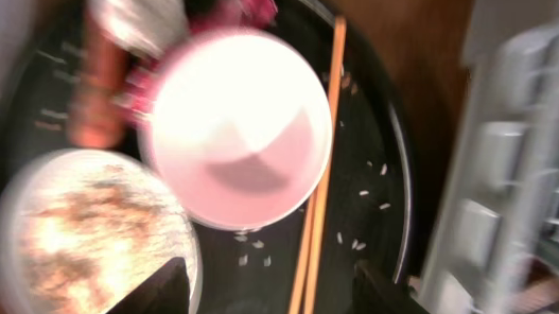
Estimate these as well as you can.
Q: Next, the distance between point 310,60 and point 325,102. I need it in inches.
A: ~2.3 inches
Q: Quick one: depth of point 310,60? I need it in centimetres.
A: ~24.6 centimetres
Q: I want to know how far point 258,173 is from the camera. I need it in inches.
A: ~9.9 inches
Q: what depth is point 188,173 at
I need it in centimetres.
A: ~23.7 centimetres
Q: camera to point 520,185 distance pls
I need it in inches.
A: ~5.6 inches
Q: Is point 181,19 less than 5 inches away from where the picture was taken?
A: no
